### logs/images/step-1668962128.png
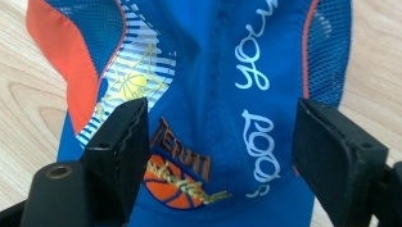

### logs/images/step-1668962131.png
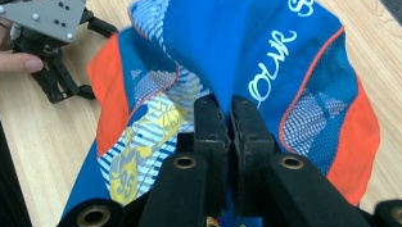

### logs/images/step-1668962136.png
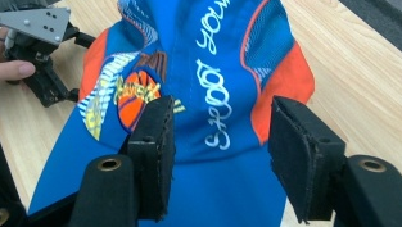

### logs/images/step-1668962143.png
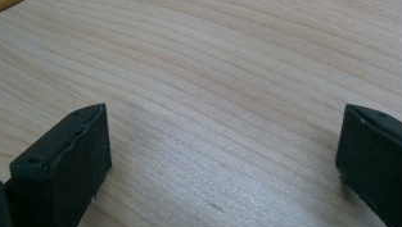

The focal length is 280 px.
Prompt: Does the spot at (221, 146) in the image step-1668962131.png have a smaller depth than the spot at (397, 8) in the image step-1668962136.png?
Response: yes

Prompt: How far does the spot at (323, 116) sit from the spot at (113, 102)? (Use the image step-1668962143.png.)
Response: 0.086 m

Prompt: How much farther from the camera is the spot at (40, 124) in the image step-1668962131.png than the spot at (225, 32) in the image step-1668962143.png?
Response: 0.241 m

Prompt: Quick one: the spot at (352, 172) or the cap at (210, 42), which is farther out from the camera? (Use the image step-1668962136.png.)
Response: the cap at (210, 42)

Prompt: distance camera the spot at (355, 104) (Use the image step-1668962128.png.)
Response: 0.185 m

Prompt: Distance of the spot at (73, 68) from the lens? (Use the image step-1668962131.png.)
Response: 0.396 m

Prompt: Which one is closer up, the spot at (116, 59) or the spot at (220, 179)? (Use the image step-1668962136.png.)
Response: the spot at (220, 179)

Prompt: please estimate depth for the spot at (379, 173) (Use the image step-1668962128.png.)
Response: 0.068 m

